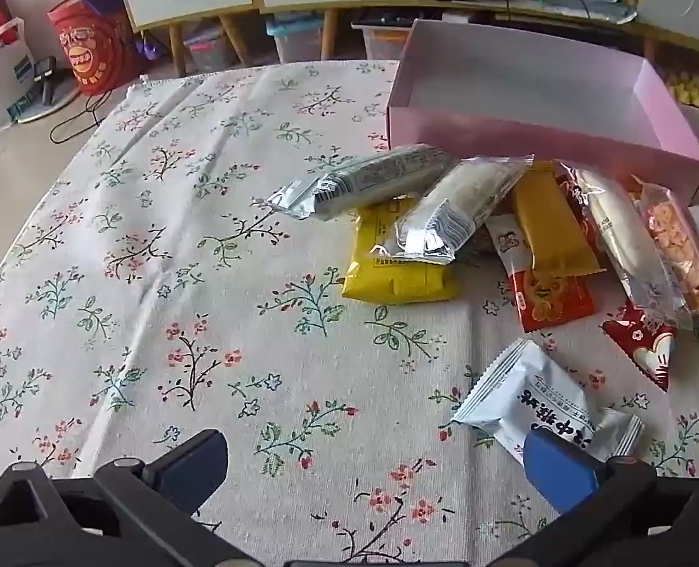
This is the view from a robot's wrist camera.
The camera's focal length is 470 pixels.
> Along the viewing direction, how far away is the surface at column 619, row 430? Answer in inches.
7.5in
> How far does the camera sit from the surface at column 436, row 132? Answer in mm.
311mm
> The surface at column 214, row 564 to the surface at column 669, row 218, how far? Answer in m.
0.273m
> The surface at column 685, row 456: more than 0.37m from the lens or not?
no
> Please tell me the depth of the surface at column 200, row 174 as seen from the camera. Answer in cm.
35.0cm
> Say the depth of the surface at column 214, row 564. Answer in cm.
5.9cm
